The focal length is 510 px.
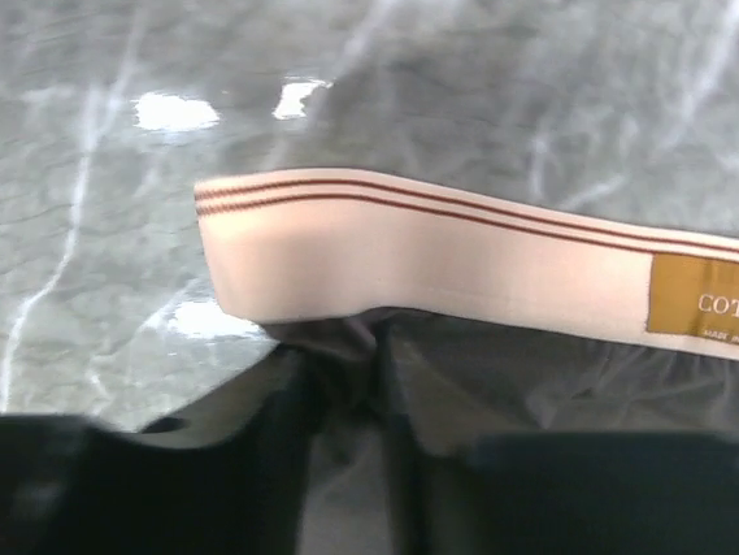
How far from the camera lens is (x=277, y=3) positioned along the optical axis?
12.8cm

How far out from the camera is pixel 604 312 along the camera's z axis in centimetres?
14.8

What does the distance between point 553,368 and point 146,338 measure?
0.123 metres

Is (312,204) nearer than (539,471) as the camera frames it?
No

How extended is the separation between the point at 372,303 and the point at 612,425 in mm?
86

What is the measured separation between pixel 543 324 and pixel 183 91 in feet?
0.393

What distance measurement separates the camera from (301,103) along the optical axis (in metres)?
0.135

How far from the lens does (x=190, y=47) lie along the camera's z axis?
5.12 inches

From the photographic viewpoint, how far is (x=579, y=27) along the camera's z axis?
0.433 ft

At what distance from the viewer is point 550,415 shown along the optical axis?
158mm

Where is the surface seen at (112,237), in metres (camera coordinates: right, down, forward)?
(-0.073, -0.011, 0.143)

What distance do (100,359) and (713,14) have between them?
0.198 meters

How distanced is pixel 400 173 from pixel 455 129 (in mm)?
19

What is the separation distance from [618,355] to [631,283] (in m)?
0.023

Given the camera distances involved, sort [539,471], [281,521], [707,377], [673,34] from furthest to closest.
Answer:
[707,377], [673,34], [281,521], [539,471]

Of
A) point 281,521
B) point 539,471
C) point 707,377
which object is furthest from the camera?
point 707,377

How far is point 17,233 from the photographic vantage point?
0.142 m

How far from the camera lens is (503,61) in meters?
0.134

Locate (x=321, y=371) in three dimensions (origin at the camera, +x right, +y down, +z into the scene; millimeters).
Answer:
(-14, 27, 149)

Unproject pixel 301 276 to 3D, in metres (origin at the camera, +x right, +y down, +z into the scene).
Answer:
(-0.019, 0.000, 0.143)

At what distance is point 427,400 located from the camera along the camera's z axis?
0.086 metres

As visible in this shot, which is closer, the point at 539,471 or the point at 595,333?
the point at 539,471

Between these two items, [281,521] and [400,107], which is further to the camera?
[400,107]
